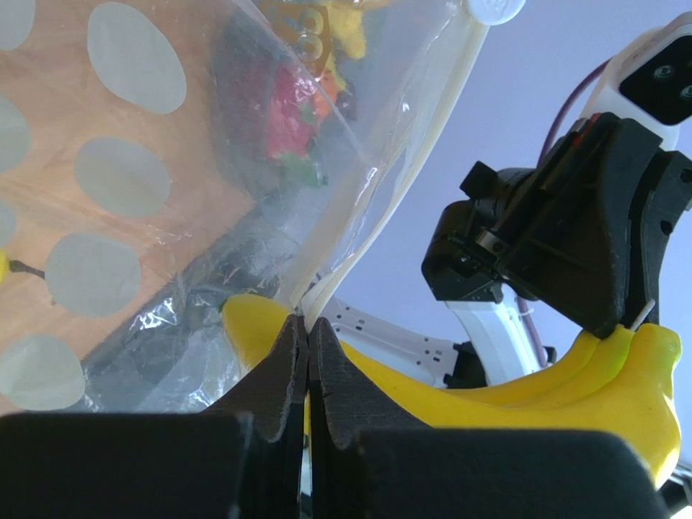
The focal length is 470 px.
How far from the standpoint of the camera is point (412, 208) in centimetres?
86.1

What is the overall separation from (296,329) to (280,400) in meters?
0.045

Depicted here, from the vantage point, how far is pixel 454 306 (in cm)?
45.3

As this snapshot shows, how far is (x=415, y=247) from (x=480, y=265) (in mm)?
521

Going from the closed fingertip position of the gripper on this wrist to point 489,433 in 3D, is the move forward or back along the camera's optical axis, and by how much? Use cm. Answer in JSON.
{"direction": "back", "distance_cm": 11.4}

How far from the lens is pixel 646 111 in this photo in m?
0.276

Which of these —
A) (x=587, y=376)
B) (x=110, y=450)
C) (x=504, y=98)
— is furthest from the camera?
(x=504, y=98)

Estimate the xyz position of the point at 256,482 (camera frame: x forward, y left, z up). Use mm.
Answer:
(40, 8, -20)

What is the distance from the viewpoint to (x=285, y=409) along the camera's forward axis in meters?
0.075

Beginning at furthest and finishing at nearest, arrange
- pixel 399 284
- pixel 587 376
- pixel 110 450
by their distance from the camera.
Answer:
pixel 399 284 → pixel 587 376 → pixel 110 450

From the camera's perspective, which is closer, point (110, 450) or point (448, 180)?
point (110, 450)

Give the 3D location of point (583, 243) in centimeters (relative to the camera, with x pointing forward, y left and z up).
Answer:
(24.2, -11.8, 0.8)

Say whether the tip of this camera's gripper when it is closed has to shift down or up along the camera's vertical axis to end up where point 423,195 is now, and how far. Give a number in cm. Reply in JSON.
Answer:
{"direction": "up", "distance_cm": 13.3}

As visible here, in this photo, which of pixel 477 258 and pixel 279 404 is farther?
pixel 477 258

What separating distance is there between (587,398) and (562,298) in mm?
69

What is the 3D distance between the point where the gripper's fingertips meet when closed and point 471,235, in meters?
0.265

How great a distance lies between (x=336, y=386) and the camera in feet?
0.286

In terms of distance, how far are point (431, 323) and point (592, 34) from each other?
22.30 inches

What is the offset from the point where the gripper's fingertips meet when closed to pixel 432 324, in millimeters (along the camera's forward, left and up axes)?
(833, -190, -113)

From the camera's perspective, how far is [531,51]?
0.683 metres

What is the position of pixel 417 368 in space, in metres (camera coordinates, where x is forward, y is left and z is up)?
(0.578, -0.087, -0.133)

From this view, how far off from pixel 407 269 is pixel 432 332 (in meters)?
0.159

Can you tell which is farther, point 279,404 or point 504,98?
point 504,98

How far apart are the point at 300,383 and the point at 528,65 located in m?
0.726

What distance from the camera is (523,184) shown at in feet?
1.049

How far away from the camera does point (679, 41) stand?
24.6cm

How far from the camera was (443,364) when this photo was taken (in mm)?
581
